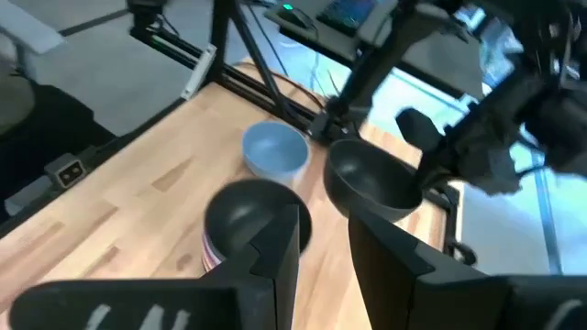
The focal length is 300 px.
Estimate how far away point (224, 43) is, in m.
0.74
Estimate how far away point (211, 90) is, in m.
0.80
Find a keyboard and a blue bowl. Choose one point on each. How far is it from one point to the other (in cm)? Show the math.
Keyboard: at (345, 14), depth ≈ 113.2 cm
Blue bowl: at (276, 148), depth ≈ 70.6 cm
Offset in the image plane ≈ 58.4 cm
Depth offset = 113.2 − 70.6 = 42.6 cm
Straight-line distance = √(offset in the image plane² + depth offset²) = √(58.4² + 42.6²) = 72.3 cm
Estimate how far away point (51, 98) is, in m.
0.85
